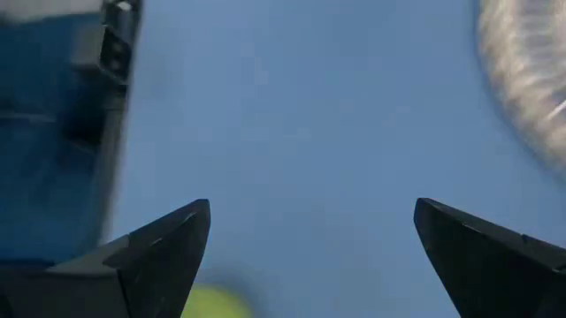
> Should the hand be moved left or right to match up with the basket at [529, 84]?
right
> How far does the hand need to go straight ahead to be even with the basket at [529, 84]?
about 6.1in
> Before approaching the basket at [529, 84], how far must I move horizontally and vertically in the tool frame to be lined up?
7.8in to the right / 1.3in up
